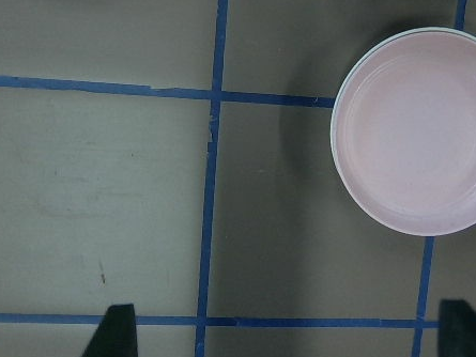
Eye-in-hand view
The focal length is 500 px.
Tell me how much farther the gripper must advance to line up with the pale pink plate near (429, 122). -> The pale pink plate near (429, 122): 36.1 centimetres.
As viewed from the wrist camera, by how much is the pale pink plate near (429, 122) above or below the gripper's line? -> Roughly 3.1 centimetres up.
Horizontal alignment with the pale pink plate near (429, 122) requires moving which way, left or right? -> Easy: right.
